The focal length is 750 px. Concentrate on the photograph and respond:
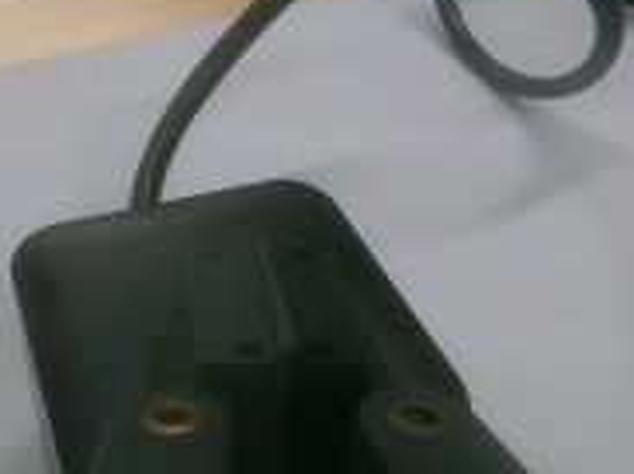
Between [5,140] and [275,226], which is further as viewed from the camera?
[5,140]

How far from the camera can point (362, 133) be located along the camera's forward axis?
25.2 centimetres

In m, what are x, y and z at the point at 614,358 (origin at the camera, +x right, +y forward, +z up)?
(0.073, 0.203, -0.030)

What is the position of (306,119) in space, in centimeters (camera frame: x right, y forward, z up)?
(-0.4, 25.3, 3.9)

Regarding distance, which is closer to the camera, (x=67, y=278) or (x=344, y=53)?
(x=67, y=278)

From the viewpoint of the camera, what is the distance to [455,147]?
255 millimetres

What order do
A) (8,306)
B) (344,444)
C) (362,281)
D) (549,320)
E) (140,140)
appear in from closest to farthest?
1. (344,444)
2. (362,281)
3. (8,306)
4. (549,320)
5. (140,140)

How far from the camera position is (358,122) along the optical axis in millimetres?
256

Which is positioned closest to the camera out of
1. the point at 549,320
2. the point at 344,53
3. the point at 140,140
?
the point at 549,320

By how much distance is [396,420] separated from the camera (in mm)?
73

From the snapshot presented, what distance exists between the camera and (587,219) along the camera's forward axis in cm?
23.9

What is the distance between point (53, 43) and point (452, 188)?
0.571 feet

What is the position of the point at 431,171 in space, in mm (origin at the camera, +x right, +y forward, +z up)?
(34, 244, 20)

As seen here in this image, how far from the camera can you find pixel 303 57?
280 mm

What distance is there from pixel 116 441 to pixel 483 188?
0.192 meters

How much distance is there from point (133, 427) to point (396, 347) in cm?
4.0

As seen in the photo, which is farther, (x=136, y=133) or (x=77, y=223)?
(x=136, y=133)

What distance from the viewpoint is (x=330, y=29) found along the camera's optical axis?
29.7 centimetres

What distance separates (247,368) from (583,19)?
0.294 meters

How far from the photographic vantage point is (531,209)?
238 mm

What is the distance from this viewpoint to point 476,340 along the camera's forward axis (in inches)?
7.81

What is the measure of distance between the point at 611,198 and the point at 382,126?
0.237 feet
